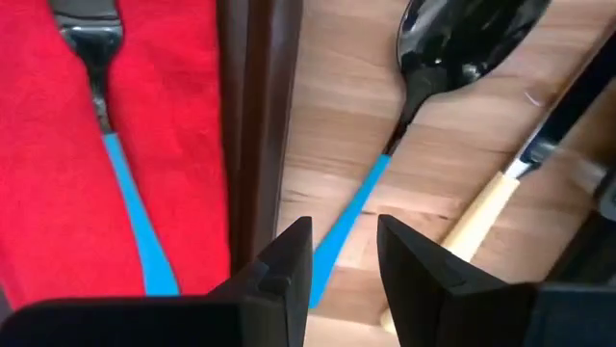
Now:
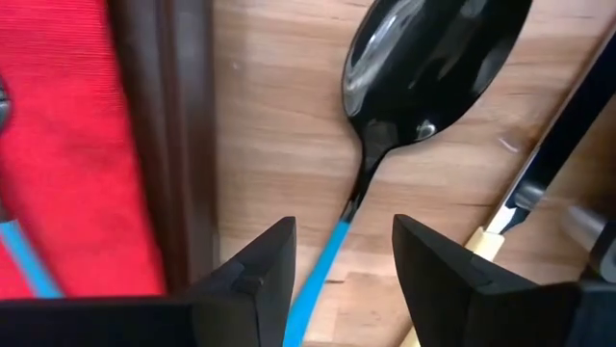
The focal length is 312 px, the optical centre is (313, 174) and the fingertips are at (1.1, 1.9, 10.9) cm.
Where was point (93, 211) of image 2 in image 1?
[181, 130]
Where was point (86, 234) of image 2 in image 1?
[171, 151]
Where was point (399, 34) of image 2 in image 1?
out of view
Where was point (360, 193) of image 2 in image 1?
[399, 135]
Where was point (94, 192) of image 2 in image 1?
[183, 113]
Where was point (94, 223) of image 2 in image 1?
[180, 140]
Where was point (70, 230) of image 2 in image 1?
[159, 146]
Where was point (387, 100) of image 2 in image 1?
[433, 51]
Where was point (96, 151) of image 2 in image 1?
[189, 77]
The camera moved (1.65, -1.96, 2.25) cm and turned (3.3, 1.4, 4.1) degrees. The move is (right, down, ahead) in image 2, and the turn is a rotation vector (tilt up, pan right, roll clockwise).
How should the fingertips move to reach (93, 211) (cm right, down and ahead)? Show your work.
Match in image 1: (181, 130)
Lens distortion: small
Without the rotation = (181, 130) rotated by (-3.3, -1.4, -4.1) degrees = (170, 158)
Parallax in x = 170 - 93 = 77 px
Pixels from centre = 170 - 313 = -143 px
Depth = (focal length * move right - pixels from centre * move ahead) / parallax = (312 * 1.65 - (-143) * 2.25) / 77 = (514.8 - (-321.75)) / 77 = 836.55 / 77 = 10.9 cm
Right of the camera = (x - centre x) * depth / focal length = (93 - 313) * 10.9 / 312 = -7.7 cm
Down from the camera = (y - centre y) * depth / focal length = (211 - 174) * 10.9 / 312 = 1.3 cm
From the fingertips = (right, down, depth) - fingertips = (-7.7, 1.3, 10.9) - (1.1, 1.9, 10.9) = (-8.8, -0.6, 0.0) cm
Between the fingers? no
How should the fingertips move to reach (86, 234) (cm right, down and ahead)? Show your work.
Match in image 1: (171, 151)
Lens distortion: small
Without the rotation = (171, 151) rotated by (-3.3, -1.4, -4.1) degrees = (161, 179)
Parallax in x = 161 - 86 = 75 px
Pixels from centre = 161 - 313 = -152 px
Depth = (focal length * move right - pixels from centre * move ahead) / parallax = (312 * 1.65 - (-152) * 2.25) / 75 = (514.8 - (-342)) / 75 = 856.8 / 75 = 11.4 cm
Right of the camera = (x - centre x) * depth / focal length = (86 - 313) * 11.4 / 312 = -8.3 cm
Down from the camera = (y - centre y) * depth / focal length = (234 - 174) * 11.4 / 312 = 2.2 cm
From the fingertips = (right, down, depth) - fingertips = (-8.3, 2.2, 11.4) - (1.1, 1.9, 10.9) = (-9.4, 0.3, 0.5) cm
Between the fingers? no
